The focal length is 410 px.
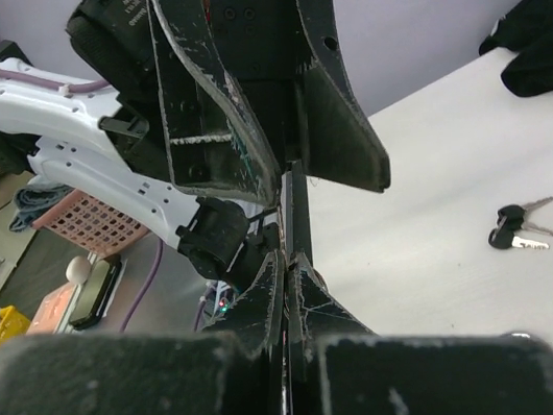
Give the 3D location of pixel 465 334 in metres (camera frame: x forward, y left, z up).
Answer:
(0.367, -0.176, -0.118)

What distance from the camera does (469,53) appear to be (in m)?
0.67

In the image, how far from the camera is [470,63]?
619 mm

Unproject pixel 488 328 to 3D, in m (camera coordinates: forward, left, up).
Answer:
(0.358, -0.193, -0.111)

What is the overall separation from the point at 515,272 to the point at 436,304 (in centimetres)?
8.1

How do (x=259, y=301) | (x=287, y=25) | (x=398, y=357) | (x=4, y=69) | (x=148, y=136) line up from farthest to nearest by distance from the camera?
(x=4, y=69), (x=148, y=136), (x=287, y=25), (x=259, y=301), (x=398, y=357)

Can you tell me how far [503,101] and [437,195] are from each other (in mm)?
166

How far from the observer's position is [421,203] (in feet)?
1.64

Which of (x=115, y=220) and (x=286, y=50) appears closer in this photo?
(x=286, y=50)

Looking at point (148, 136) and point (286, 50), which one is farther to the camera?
point (148, 136)

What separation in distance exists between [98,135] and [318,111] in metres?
0.24

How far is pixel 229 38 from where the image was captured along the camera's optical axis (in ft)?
0.60

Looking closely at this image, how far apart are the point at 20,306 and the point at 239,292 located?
141.27 inches

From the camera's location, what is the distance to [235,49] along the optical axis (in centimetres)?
18.4

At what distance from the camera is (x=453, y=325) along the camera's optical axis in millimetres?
380

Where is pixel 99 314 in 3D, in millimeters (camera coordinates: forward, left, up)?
(777, 334, -202)

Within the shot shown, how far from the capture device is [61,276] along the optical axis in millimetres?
3285

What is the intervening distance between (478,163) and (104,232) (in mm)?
716

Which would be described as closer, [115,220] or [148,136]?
[148,136]

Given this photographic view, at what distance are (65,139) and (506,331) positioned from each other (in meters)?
0.44

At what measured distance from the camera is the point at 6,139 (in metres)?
0.44

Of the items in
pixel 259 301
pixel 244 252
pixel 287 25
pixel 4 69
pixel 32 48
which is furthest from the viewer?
pixel 32 48

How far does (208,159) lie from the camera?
18.6 cm
